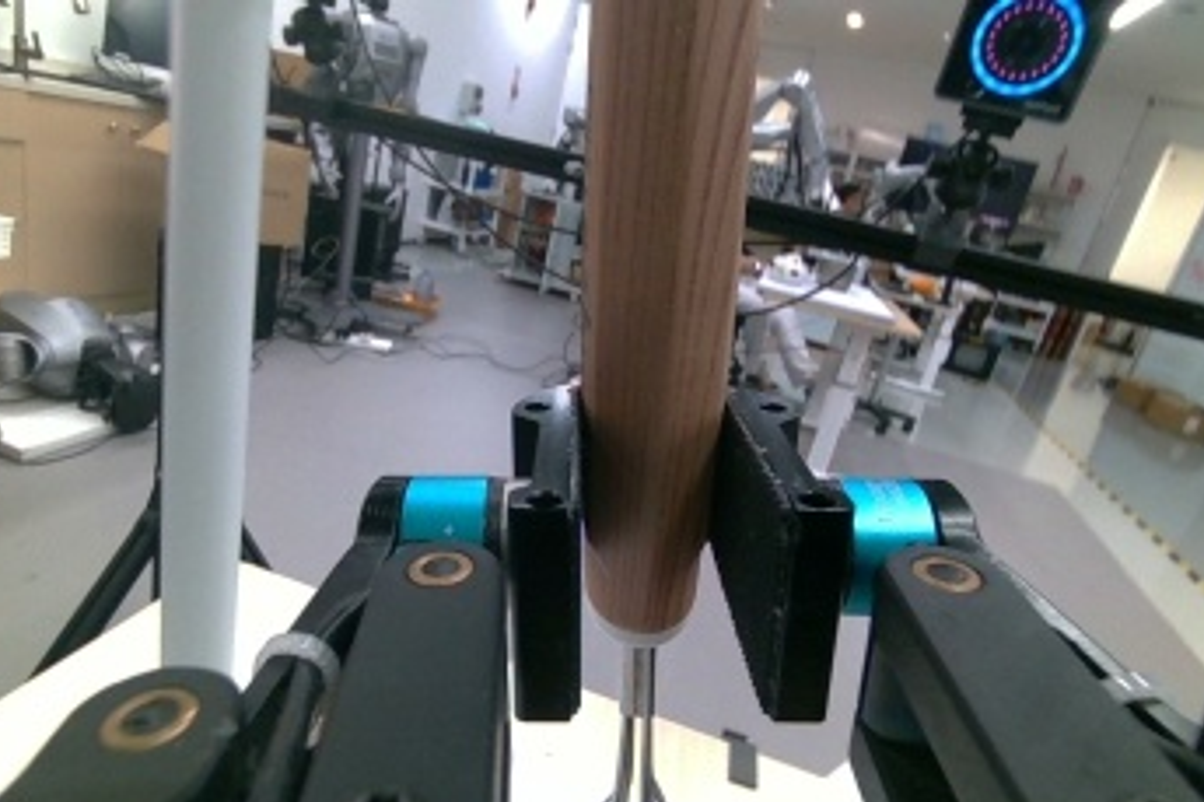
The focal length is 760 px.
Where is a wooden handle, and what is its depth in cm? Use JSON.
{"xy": [673, 64], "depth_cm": 8.0}
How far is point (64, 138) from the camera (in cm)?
247.7
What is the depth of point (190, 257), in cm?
16.8
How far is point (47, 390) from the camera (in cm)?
206.8
